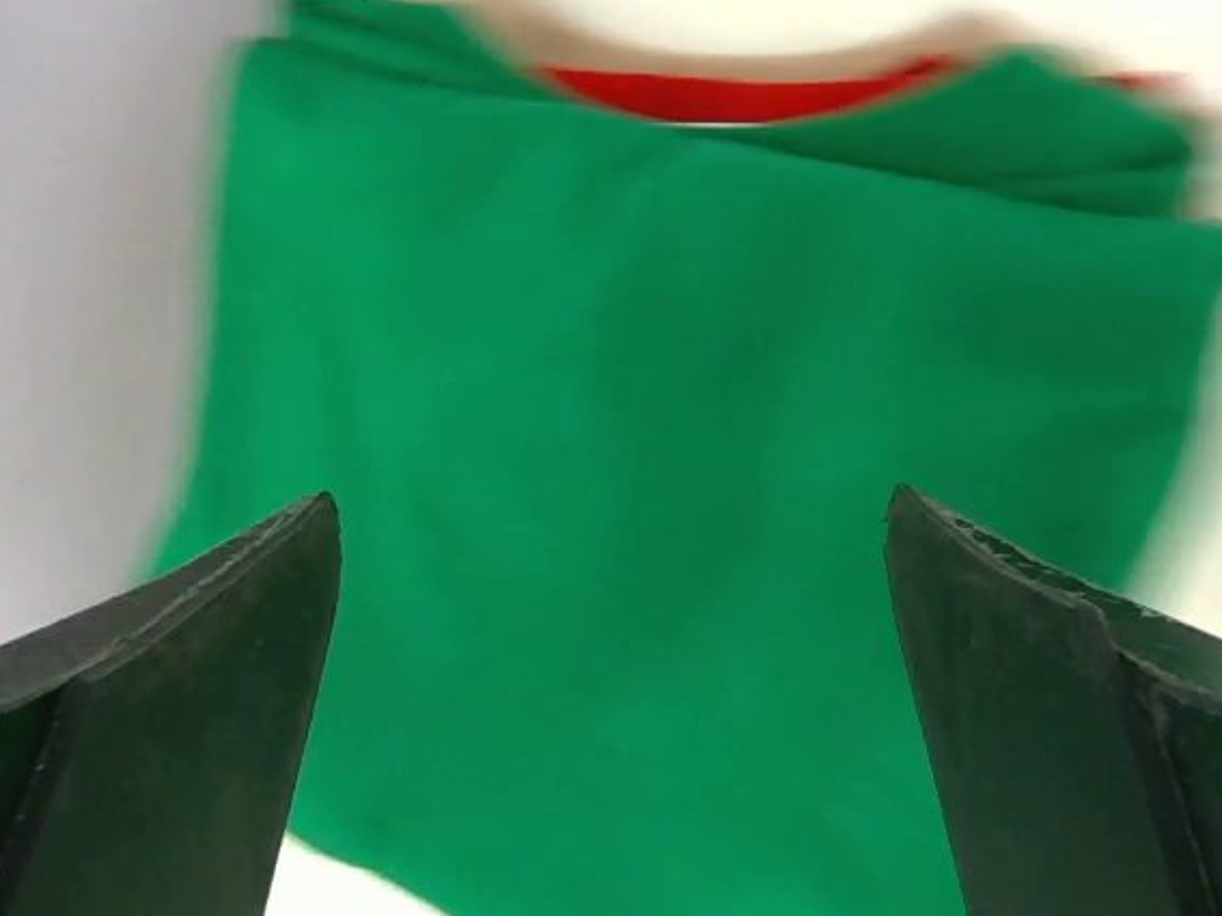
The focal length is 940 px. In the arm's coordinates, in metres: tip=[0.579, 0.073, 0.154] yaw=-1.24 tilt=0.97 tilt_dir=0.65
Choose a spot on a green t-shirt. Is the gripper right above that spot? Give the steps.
Green t-shirt: at (608, 339)
Spot straight below the gripper: (776, 481)
Offset right in the picture: about -0.041 m
Offset up in the picture: about 0.036 m
Picture right, in the arm's axes = (cos(yaw), sin(yaw)) = (cos(-1.24), sin(-1.24)) = (0.325, -0.946)
Picture up, in the arm's axes = (-sin(yaw), cos(yaw)) = (0.946, 0.325)
Move = offset right * picture right + offset up * picture up = -0.041 * (0.325, -0.946) + 0.036 * (0.946, 0.325) = (0.021, 0.050) m
Target = tip + move = (0.579, 0.073) + (0.021, 0.050) = (0.600, 0.123) m
Length of the move = sqrt(0.021^2 + 0.050^2) = 0.054 m
Lined up (within 0.02 m)? 0.054 >= 0.02, so no
